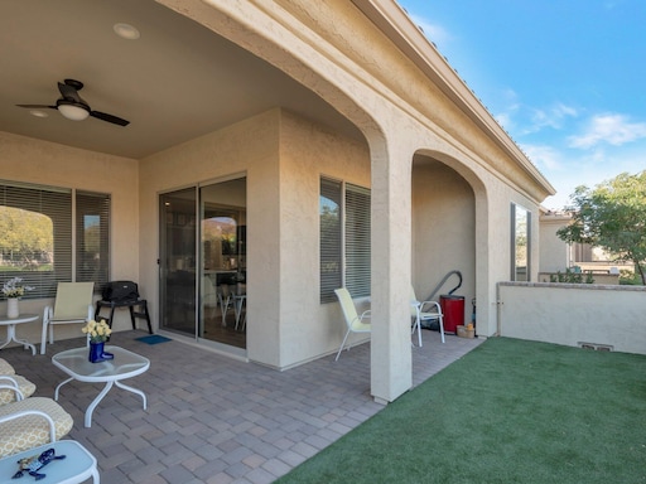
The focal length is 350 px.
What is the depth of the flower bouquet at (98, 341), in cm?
318.1
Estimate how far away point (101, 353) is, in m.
3.19
